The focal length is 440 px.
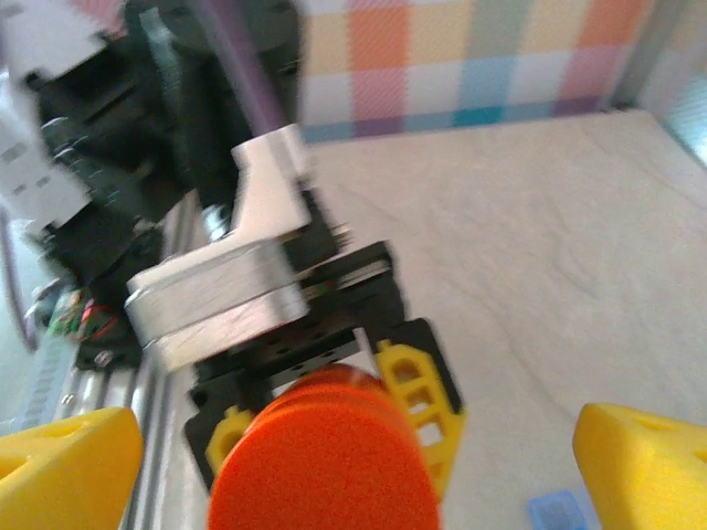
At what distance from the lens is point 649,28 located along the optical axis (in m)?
0.645

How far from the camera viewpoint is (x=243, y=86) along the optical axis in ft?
0.408

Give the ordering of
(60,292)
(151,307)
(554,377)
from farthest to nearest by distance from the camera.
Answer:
1. (60,292)
2. (554,377)
3. (151,307)

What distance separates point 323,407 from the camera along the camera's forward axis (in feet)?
0.311

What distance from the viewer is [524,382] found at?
0.430m

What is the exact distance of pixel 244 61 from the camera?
0.407 feet

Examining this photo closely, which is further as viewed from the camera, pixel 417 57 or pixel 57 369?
pixel 417 57

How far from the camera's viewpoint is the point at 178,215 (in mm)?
595

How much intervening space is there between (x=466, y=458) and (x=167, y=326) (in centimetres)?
35.7

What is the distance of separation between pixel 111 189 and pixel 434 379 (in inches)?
7.50

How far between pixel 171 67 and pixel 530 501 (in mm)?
409

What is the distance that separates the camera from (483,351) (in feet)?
1.482

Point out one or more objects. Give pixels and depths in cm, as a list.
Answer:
- blue box [558,513]: 35.5 cm

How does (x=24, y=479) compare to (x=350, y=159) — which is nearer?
(x=24, y=479)

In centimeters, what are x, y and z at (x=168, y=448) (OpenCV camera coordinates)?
(-17.1, 17.3, 40.9)

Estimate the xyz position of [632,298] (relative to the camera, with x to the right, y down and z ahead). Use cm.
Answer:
(31.7, 3.6, 48.0)

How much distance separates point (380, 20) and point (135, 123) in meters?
0.497

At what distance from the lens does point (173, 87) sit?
155 millimetres
